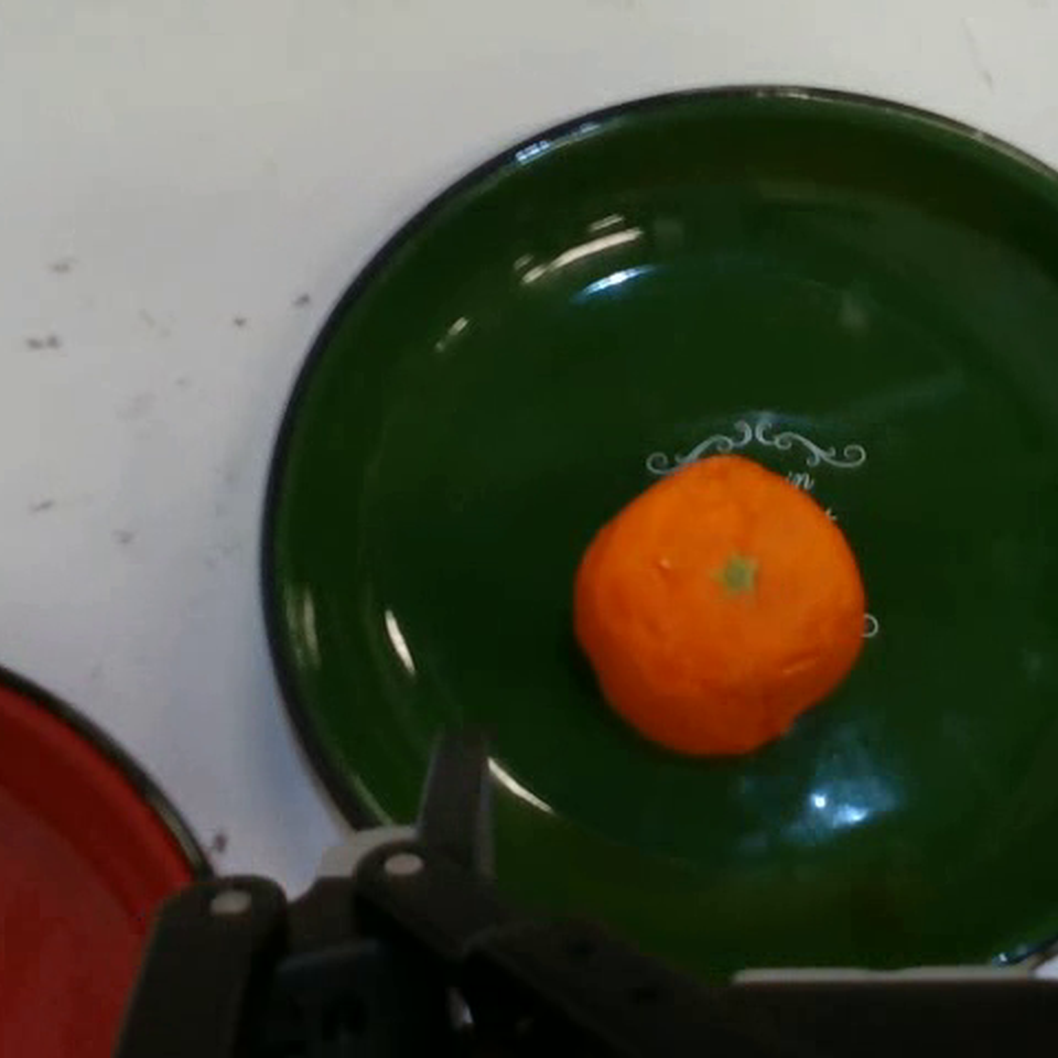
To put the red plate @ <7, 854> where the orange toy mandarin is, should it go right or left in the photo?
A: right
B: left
A: right
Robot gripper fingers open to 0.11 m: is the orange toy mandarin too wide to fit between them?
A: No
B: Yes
A: No
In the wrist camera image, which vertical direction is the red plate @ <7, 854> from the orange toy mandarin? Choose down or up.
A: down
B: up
A: down
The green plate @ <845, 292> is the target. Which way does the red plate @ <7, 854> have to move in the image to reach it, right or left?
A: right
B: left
A: right
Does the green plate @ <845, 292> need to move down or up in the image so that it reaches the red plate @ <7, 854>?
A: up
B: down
B: down
